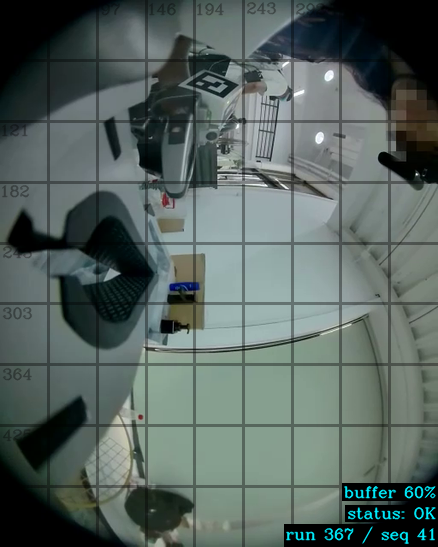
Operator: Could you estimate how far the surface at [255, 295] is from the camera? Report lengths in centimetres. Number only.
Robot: 85.4
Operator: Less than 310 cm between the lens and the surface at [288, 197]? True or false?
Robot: true
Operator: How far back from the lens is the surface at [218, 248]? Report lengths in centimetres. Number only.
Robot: 110.4
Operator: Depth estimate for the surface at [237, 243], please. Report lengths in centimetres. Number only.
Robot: 115.7
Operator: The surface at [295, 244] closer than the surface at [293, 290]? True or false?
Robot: false
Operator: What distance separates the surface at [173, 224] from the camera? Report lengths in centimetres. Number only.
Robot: 126.6
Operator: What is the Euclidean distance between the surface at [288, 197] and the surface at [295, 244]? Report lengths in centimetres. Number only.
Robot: 133.9
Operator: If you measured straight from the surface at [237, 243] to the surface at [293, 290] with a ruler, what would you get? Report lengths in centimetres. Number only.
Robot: 62.1
